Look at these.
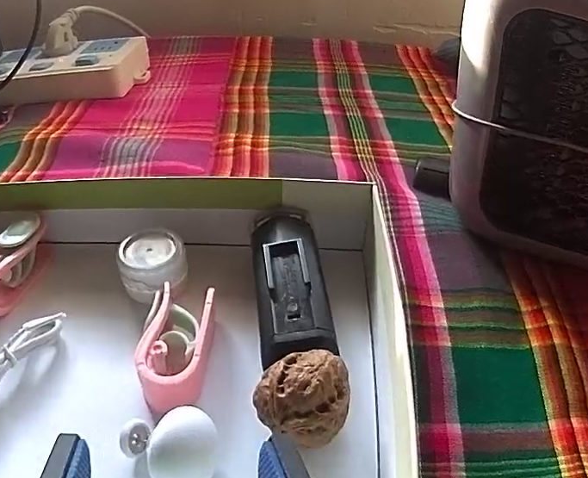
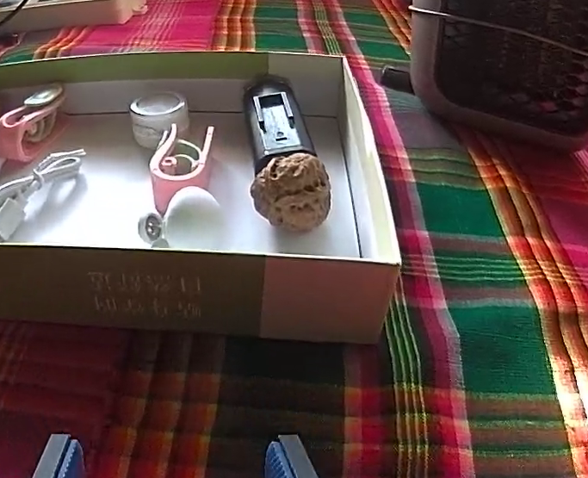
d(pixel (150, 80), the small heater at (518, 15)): 189 millimeters
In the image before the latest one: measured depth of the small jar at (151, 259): 196 millimeters
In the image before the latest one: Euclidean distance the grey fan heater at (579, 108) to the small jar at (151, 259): 182 millimeters
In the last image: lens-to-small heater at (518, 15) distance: 232 millimeters
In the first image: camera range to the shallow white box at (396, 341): 152 millimeters
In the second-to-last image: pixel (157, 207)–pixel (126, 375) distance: 75 millimeters
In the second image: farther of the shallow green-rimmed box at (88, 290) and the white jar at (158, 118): the white jar
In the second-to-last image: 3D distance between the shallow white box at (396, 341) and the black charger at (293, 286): 46 millimeters
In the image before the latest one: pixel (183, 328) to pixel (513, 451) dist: 125 millimeters
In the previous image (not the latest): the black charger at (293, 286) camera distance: 184 millimeters
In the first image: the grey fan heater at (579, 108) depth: 187 millimeters
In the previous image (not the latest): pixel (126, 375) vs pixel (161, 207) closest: pixel (126, 375)
